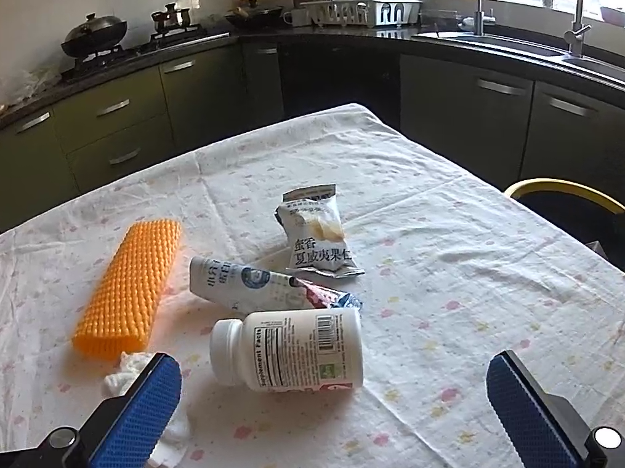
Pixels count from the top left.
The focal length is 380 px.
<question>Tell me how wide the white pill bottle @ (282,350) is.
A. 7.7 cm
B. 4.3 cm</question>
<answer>B</answer>
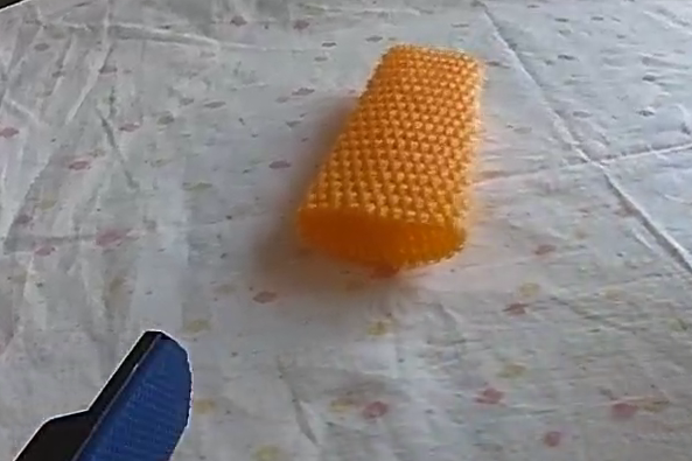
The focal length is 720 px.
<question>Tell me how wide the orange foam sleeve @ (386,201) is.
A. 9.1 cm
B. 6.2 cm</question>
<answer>B</answer>
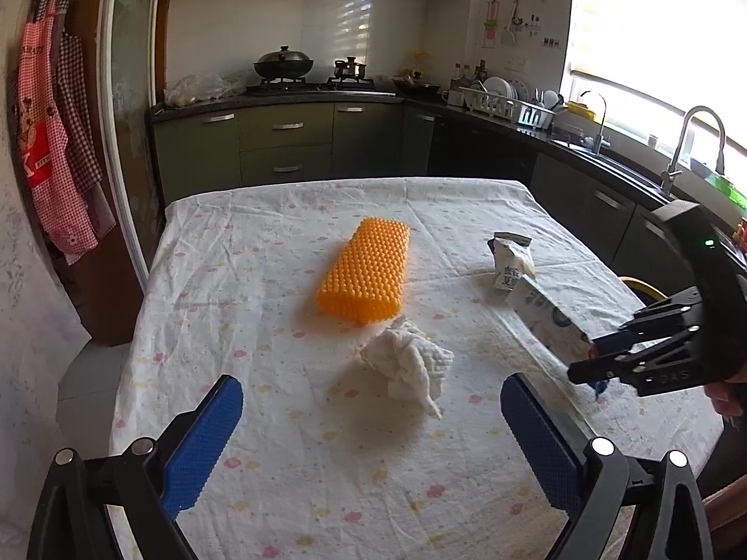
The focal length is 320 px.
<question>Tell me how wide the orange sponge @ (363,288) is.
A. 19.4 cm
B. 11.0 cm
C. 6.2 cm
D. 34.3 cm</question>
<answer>C</answer>
